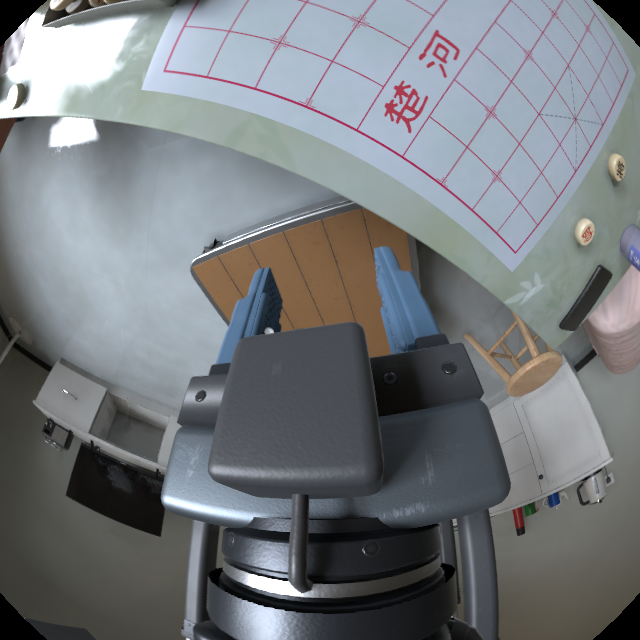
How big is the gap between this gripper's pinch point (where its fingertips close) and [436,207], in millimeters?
157

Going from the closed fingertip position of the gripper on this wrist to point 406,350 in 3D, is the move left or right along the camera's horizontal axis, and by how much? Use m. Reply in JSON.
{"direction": "right", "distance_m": 0.029}

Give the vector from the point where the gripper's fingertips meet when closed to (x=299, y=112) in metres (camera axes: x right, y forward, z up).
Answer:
(-0.021, 0.007, 0.147)

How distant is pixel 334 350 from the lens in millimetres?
51

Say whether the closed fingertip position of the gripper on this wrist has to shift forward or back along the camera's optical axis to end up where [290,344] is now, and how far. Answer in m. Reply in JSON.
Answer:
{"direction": "back", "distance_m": 0.101}

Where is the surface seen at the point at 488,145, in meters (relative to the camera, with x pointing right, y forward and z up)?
(0.164, 0.166, 0.170)

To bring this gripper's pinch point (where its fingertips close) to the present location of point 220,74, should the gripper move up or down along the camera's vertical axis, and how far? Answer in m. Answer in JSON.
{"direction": "up", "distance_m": 0.182}

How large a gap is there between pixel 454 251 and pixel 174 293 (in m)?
0.901

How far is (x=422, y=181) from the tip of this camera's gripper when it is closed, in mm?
148

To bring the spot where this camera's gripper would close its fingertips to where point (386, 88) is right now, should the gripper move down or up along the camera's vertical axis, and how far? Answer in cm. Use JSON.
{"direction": "up", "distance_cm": 16.6}

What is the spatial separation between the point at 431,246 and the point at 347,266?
0.359 metres

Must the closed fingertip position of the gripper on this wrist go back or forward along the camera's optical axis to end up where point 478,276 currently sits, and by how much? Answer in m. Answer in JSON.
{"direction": "forward", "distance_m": 0.118}

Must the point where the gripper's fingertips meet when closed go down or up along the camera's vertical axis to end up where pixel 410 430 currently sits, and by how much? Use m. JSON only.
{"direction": "down", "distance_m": 0.055}

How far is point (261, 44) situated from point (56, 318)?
1.736m

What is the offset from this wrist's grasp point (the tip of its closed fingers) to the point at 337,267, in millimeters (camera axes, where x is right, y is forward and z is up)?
(39, 449, 100)

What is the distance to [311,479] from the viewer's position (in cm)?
3.4

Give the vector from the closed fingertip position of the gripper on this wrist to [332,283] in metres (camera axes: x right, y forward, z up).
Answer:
(0.028, 0.482, 0.065)

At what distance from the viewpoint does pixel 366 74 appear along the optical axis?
136mm

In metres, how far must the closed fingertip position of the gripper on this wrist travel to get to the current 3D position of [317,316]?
0.560

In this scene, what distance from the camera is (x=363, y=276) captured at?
62.2cm
